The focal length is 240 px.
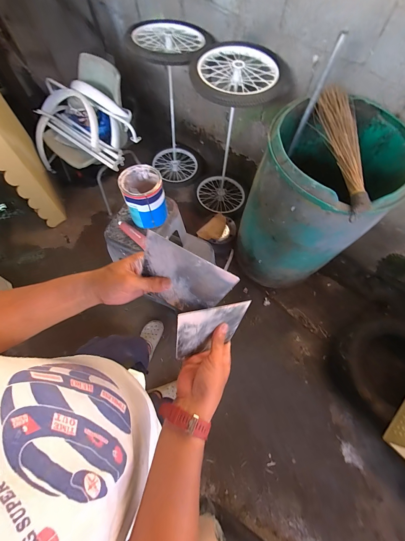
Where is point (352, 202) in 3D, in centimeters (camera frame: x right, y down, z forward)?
(48.3, -22.0, 75.9)

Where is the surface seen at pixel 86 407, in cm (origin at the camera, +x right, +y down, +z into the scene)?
(-15.7, 18.6, 32.0)

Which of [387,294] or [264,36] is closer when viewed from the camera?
[264,36]

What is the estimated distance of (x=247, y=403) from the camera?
133.8cm

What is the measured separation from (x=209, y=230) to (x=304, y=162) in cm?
67.6

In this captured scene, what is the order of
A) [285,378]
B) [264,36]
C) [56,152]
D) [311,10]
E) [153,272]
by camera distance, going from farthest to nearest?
[56,152] → [285,378] → [264,36] → [311,10] → [153,272]

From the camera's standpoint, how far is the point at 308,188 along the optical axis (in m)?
0.799

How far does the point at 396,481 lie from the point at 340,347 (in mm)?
714

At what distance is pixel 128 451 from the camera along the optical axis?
1.100 ft

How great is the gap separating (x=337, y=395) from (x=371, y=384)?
0.183m

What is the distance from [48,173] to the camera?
5.582 ft

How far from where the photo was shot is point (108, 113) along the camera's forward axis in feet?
4.599

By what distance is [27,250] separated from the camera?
1660 millimetres

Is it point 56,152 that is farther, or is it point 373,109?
point 56,152

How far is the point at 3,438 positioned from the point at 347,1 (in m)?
1.463

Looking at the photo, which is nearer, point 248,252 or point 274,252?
point 274,252

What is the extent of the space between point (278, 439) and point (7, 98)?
266.0 cm

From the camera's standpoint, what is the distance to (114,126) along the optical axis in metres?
1.416

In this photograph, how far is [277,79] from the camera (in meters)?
1.058

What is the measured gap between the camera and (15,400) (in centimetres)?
24.5

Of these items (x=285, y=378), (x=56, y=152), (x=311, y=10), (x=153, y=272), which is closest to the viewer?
(x=153, y=272)

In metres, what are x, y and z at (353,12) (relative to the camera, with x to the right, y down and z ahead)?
(0.552, -0.938, 0.856)

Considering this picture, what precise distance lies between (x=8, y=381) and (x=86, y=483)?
13.3 cm
